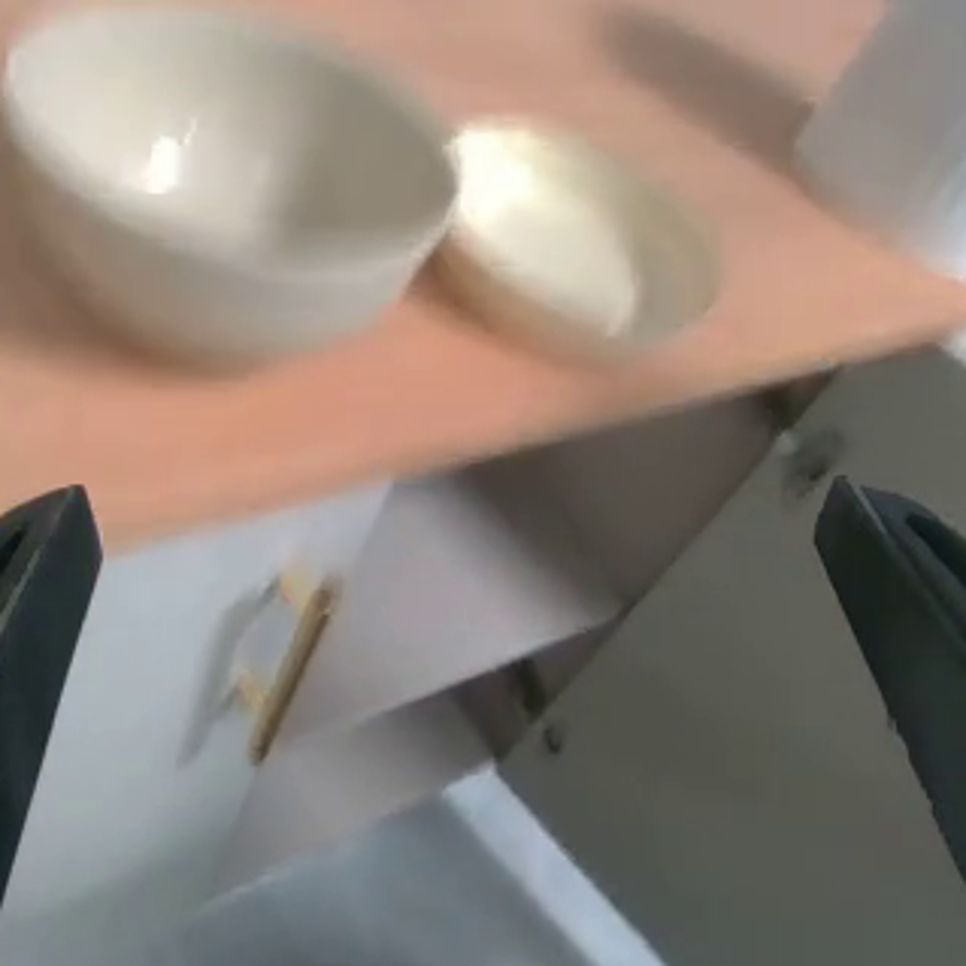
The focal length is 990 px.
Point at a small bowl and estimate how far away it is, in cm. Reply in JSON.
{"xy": [243, 168], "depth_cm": 36.9}
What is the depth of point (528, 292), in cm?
38.9
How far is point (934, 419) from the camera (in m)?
0.59
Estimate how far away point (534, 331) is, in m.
0.40
